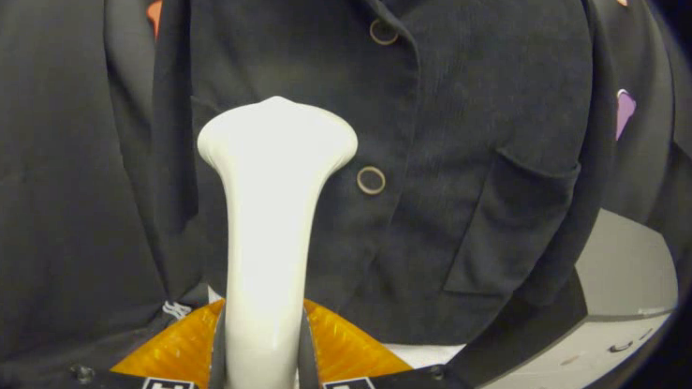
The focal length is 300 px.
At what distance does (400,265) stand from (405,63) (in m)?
0.179

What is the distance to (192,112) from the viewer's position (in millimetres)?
238

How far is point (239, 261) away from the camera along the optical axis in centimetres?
12.0

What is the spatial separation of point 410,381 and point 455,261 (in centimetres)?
17.9

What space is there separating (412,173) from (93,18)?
83.7 cm

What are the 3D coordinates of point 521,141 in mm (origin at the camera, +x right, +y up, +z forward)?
(134, 41, 192)

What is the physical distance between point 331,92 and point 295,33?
0.058 meters

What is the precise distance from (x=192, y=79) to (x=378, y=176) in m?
0.190

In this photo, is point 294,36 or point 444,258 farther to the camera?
point 444,258

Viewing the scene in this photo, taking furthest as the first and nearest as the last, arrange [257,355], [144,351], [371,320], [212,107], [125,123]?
[125,123]
[371,320]
[212,107]
[257,355]
[144,351]

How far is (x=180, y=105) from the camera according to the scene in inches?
10.06

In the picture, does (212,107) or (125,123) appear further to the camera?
(125,123)

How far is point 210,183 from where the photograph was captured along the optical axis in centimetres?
25.9

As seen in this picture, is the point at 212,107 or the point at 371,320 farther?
the point at 371,320

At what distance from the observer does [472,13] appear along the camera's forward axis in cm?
16.5

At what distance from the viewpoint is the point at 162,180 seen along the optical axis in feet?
0.971

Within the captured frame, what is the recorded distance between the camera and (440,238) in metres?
0.232

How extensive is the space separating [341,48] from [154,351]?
0.727 feet

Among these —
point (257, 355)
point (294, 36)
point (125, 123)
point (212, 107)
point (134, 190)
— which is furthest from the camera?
point (134, 190)

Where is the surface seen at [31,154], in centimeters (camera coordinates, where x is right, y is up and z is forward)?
(-72.9, 10.4, 41.0)

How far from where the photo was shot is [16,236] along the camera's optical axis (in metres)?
0.411

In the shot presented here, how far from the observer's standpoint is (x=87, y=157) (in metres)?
0.576

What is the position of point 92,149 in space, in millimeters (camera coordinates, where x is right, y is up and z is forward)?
(-661, 135, 582)
